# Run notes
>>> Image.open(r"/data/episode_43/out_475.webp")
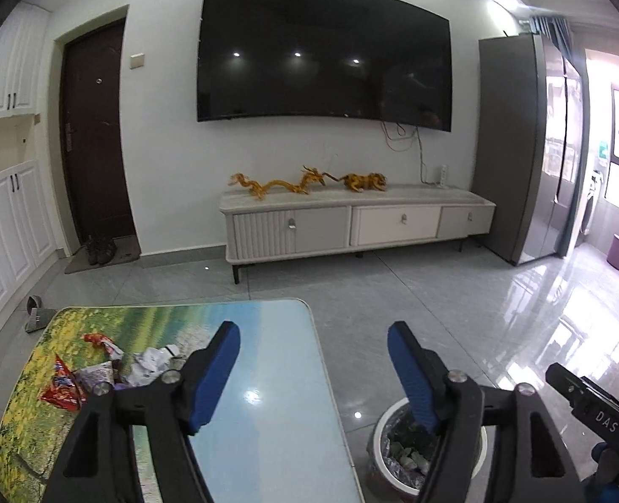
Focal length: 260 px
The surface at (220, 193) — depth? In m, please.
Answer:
1.37
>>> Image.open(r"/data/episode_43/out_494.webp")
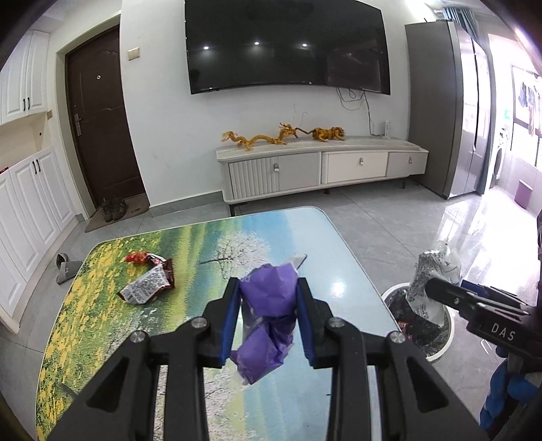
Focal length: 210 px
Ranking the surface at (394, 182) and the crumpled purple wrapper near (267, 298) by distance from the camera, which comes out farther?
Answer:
surface at (394, 182)
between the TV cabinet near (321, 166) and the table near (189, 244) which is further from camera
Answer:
TV cabinet
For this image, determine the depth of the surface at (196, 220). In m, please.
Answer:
1.37
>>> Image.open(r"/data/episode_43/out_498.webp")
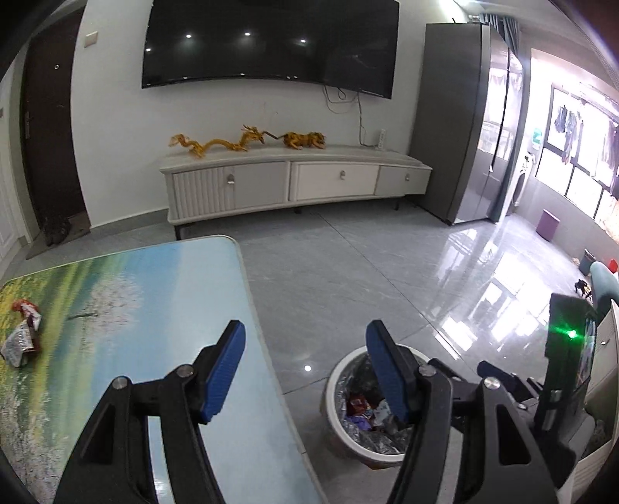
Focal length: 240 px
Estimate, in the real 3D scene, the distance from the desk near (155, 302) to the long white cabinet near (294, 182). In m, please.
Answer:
1.09
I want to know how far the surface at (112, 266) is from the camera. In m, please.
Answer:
0.27
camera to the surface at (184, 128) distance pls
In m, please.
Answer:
1.01
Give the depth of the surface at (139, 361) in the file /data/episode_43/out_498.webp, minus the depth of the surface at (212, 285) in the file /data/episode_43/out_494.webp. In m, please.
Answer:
-0.13
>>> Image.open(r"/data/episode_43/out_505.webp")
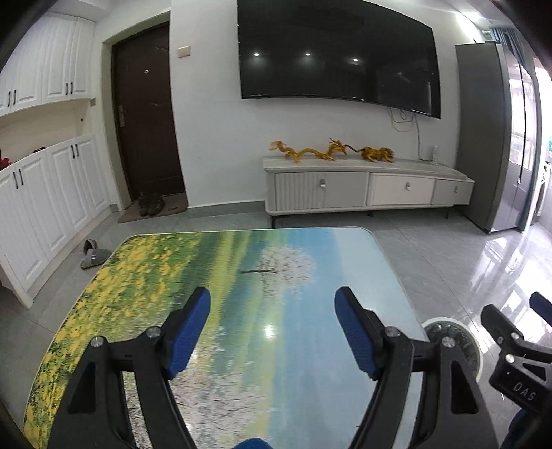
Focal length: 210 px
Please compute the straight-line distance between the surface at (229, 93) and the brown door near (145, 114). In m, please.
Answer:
1.17
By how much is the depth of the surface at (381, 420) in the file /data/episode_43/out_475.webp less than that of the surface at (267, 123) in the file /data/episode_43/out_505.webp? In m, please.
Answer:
0.83
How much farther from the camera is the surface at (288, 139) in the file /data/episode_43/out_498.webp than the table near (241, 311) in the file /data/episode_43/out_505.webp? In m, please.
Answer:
0.93
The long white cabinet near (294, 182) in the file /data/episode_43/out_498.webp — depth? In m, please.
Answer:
1.21
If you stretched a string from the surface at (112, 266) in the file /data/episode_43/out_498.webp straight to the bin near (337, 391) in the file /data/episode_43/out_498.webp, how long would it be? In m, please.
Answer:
0.42
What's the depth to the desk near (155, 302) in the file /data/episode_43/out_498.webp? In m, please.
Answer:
0.23
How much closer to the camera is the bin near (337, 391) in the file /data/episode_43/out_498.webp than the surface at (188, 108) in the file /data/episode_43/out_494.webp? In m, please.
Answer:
0.76
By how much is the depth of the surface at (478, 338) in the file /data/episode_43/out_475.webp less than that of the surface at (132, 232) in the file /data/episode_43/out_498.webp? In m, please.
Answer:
0.23
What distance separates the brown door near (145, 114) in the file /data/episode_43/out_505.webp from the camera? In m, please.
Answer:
1.61
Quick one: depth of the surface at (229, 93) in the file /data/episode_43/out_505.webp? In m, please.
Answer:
1.13
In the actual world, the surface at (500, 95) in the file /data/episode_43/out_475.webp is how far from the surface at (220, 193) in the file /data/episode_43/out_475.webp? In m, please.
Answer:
2.06
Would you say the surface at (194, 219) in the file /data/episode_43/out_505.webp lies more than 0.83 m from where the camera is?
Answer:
yes
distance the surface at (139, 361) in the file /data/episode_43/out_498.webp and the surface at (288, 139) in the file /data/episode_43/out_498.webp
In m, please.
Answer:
1.29
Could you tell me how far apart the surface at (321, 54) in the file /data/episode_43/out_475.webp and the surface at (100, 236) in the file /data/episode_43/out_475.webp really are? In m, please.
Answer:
1.97
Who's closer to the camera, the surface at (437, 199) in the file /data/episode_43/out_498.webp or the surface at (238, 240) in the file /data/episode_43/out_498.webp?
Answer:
surface at (238, 240) in the file /data/episode_43/out_498.webp
